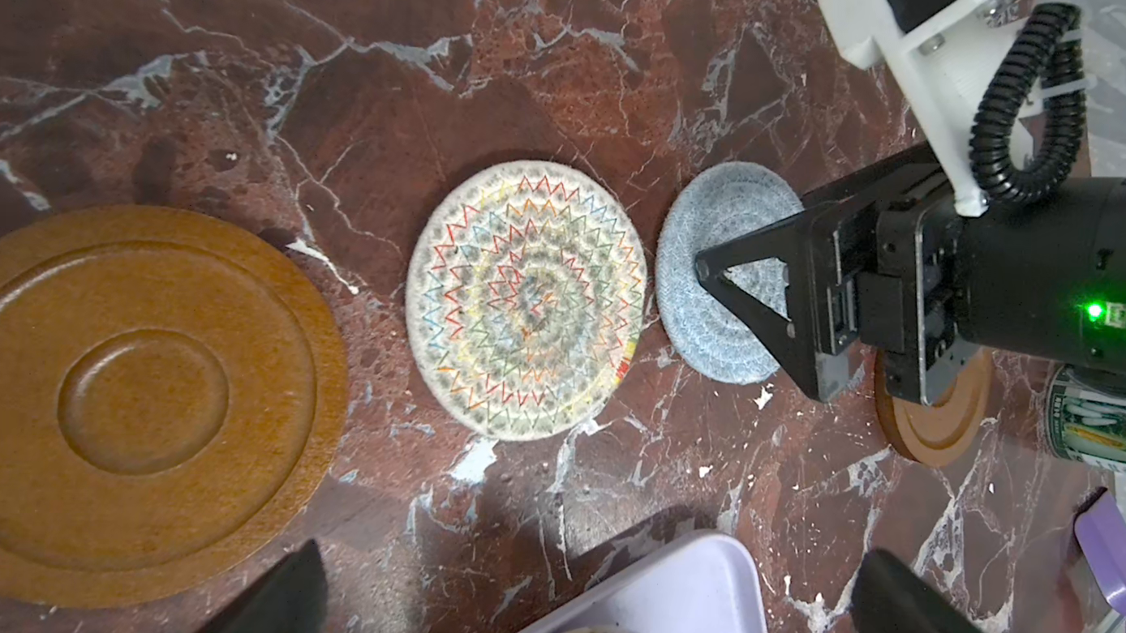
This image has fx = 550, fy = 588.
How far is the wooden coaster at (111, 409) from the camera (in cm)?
14.9
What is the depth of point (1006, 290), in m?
0.174
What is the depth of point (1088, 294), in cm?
15.8
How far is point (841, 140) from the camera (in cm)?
31.9
